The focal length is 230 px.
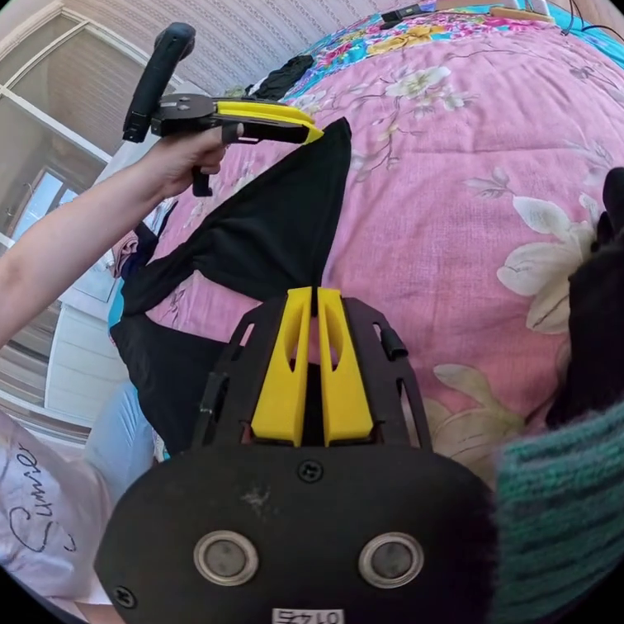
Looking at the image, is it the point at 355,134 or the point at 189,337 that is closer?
the point at 355,134

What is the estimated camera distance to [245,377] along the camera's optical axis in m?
0.075

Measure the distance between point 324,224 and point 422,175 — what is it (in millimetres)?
90

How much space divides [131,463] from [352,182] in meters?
0.721

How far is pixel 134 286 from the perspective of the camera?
1.833 feet

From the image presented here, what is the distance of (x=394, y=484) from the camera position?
0.144ft

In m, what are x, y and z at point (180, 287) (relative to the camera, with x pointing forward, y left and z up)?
(0.380, 0.239, 0.041)

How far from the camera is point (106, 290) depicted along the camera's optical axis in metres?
0.981

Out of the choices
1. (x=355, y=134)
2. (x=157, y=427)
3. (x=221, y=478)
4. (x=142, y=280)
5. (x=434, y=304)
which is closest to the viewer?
(x=221, y=478)

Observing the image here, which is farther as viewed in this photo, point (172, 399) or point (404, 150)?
point (172, 399)

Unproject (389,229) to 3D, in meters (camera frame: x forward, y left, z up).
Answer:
(0.151, -0.055, 0.058)

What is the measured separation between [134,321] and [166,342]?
0.287 m

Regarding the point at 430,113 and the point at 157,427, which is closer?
the point at 430,113

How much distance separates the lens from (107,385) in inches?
43.80

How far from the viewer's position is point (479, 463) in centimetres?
7.9

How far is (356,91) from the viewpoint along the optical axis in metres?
0.244

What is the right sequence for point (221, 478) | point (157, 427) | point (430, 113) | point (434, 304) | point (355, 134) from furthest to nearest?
point (157, 427) → point (355, 134) → point (430, 113) → point (434, 304) → point (221, 478)

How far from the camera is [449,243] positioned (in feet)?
0.402

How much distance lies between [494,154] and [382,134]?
0.117m

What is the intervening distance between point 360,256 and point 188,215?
58.1 cm

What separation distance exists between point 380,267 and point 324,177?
0.125m

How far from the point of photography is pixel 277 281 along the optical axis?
19.9cm

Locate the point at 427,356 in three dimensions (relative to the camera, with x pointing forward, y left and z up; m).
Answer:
(0.114, -0.061, -0.024)
